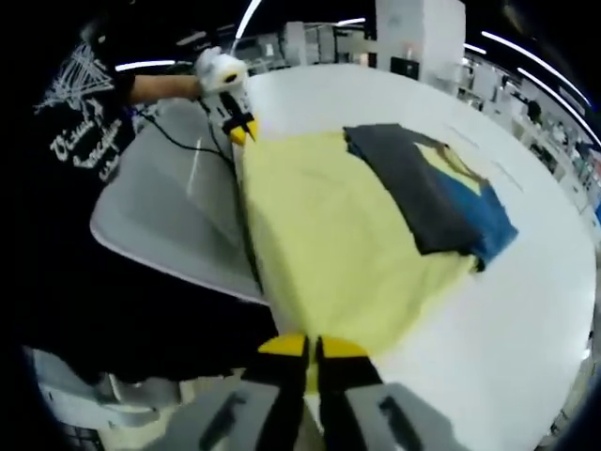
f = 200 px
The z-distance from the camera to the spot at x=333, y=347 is 9.6 cm.
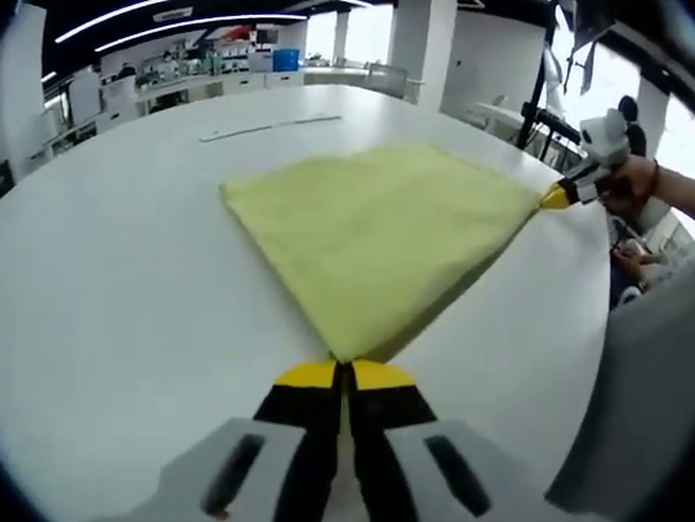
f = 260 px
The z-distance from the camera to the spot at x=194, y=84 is 161.8 cm.
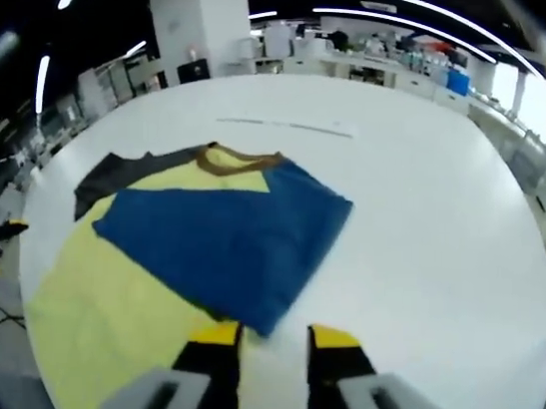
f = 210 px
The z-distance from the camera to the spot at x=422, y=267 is 14.8 cm.
